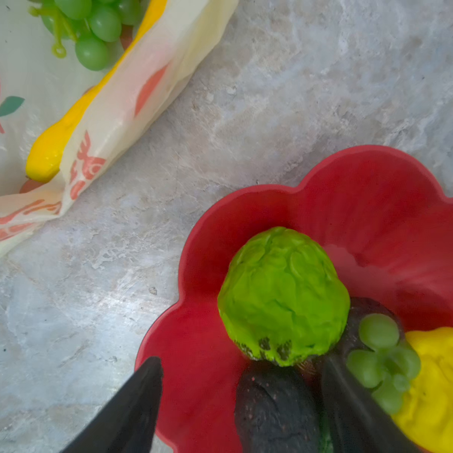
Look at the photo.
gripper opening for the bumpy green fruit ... 68 mm
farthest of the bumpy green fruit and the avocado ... the avocado
